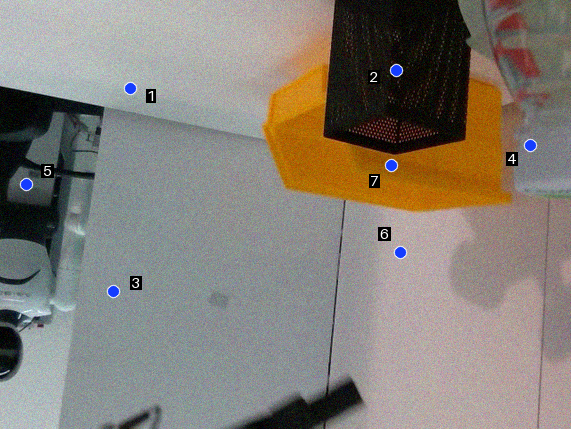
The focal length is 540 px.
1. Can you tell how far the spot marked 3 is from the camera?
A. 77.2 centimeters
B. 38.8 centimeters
A
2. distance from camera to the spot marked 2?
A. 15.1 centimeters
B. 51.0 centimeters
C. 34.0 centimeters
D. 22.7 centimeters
C
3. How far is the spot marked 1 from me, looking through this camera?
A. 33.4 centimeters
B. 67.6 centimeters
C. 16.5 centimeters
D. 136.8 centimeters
B
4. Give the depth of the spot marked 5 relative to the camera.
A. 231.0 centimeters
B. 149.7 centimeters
A
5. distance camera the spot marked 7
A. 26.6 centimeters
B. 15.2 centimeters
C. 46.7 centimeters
C
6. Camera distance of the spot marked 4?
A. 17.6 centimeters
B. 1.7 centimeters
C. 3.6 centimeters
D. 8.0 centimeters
A
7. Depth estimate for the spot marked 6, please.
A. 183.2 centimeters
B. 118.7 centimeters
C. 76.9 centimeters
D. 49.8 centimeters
C
